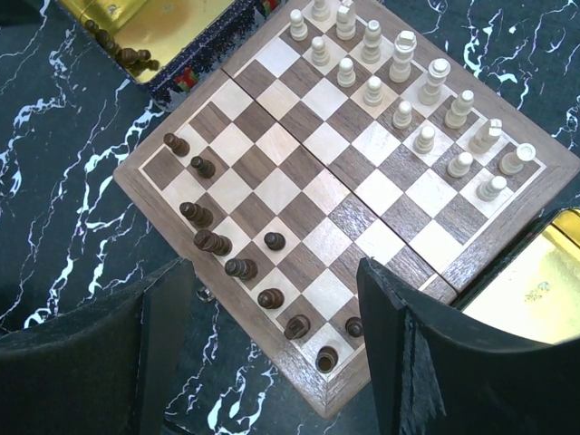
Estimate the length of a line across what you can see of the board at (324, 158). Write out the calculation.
Real size ~ 28.3 cm
Edge pixels: (229, 60), (456, 294)
Apparent size = sqrt((456 - 229)**2 + (294 - 60)**2) = 326 px
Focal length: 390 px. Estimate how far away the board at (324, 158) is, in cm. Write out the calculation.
Depth = focal length * real size / apparent size = 390 * 28.3 / 326 = 33.9 cm
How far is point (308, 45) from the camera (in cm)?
35.6
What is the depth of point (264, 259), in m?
0.329
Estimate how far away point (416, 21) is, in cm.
37.1
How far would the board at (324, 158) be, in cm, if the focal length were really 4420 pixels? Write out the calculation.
Depth = focal length * real size / apparent size = 4420 * 28.3 / 326 = 383.7 cm
